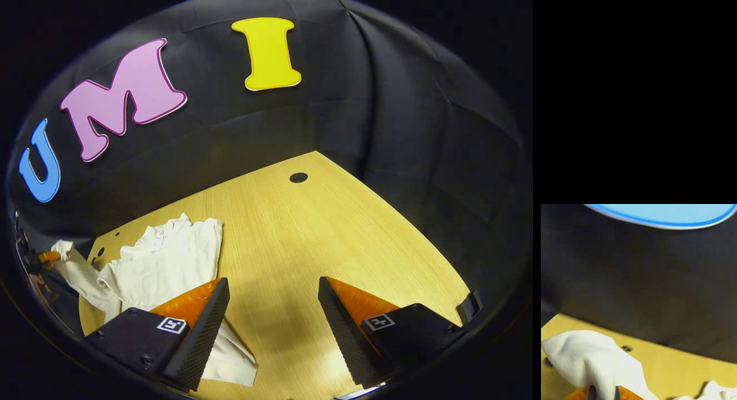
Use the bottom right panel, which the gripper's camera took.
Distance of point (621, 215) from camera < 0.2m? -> No
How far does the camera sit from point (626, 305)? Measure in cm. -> 40.2cm, roughly.
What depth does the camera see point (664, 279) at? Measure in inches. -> I'd estimate 13.4in.
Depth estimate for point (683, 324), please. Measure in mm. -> That's 412mm.
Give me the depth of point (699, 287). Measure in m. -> 0.338m, roughly.
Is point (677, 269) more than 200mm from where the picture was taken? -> Yes
